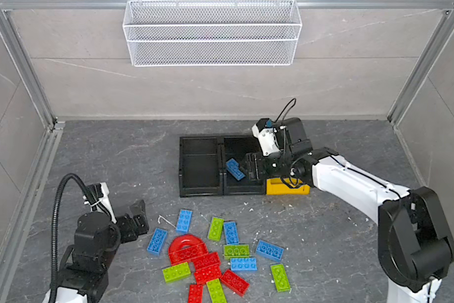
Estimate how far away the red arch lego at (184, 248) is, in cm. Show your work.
Edges: (167, 257), (201, 240)
Physical size ≈ 9.5 cm
Apparent size = √((201 - 167)² + (257 - 240)²) = 38 px
Focal length ≈ 360 px
Distance = focal length × physical size / apparent size = 360 × 9.5 / 38 = 90.0 cm
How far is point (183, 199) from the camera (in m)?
1.028
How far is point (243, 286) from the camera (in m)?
0.855
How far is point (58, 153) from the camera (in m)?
1.144
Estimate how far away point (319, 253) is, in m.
0.932
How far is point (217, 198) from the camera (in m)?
1.033
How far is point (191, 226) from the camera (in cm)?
97.2
